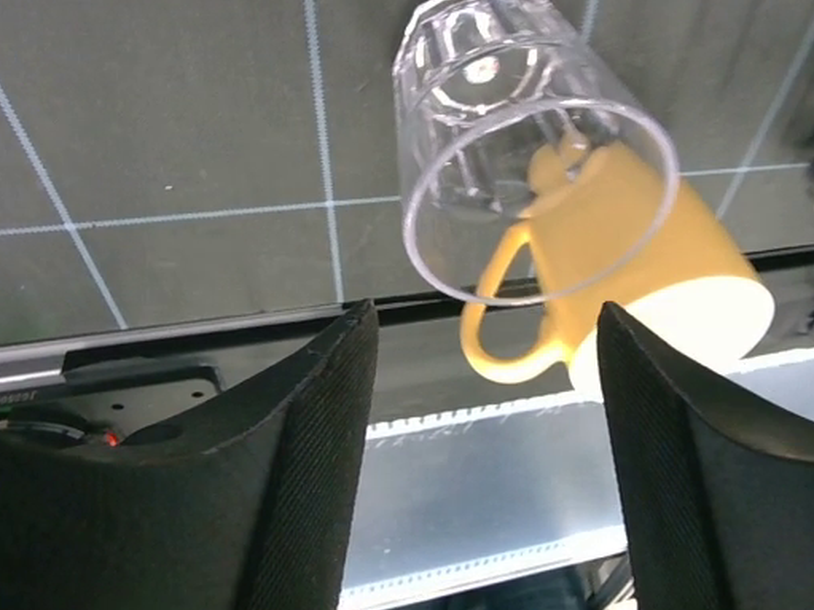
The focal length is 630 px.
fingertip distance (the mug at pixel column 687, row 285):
8.9 cm.
